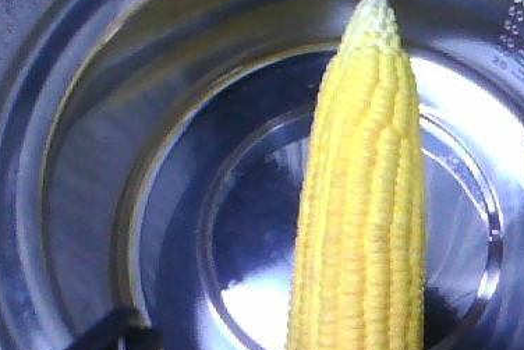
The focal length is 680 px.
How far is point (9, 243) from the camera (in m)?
0.21
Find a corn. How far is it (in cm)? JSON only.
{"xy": [363, 250], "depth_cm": 22.4}
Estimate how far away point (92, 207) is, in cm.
25.6
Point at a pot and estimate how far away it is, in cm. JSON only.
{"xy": [78, 124], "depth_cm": 24.6}
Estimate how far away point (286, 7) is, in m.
0.29
